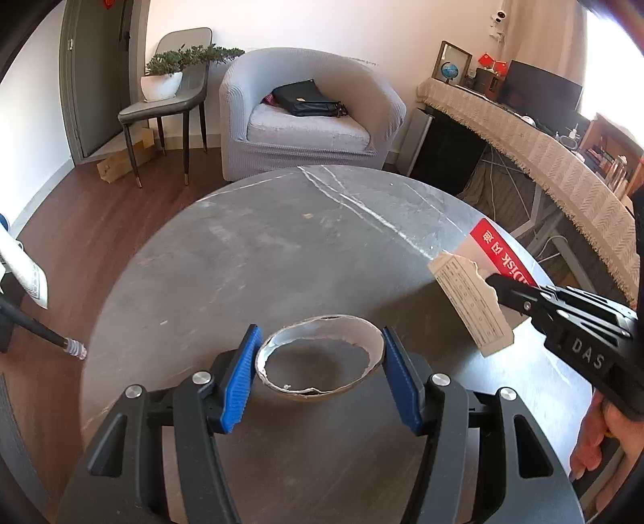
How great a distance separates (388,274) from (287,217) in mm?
94

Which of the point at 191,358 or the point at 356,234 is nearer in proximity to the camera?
the point at 191,358

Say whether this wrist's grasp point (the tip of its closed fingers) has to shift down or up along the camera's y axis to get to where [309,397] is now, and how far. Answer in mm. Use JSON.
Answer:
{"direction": "down", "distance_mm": 21}

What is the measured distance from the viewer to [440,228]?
0.782 ft

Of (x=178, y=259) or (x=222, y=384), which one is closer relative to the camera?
(x=222, y=384)

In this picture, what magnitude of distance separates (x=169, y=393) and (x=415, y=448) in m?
0.12

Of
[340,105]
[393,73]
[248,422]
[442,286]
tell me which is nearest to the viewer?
[248,422]

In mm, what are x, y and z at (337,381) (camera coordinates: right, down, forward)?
(9, 62, 124)

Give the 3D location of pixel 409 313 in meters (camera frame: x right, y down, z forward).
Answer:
(0.061, 0.032, 0.161)

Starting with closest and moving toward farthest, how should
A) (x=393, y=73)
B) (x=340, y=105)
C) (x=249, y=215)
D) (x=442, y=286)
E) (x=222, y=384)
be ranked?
(x=222, y=384), (x=442, y=286), (x=249, y=215), (x=340, y=105), (x=393, y=73)

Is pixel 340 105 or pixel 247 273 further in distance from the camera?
pixel 340 105

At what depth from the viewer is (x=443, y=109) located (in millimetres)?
1022

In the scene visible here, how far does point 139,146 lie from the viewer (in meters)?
1.10

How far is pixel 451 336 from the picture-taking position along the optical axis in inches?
6.03

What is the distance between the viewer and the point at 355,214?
0.22 metres

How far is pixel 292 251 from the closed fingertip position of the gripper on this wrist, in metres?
0.07

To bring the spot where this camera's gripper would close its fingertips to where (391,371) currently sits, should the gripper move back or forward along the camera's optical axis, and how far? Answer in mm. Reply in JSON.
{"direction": "back", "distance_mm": 36}

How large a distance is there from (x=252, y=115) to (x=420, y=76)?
1.09 m

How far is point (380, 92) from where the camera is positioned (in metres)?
0.79

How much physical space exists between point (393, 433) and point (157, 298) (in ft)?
0.53

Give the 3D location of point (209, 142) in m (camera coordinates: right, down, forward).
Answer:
(-0.698, -0.792, 1.315)

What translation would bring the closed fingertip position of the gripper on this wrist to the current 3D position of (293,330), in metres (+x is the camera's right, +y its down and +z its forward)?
(-0.014, -0.002, -0.005)

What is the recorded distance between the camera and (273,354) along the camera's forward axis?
0.419ft

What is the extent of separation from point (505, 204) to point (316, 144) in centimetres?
113.8

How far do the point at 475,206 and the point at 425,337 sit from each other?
5.214 ft

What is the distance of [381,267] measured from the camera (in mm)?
185

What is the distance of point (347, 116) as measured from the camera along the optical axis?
3.213 ft
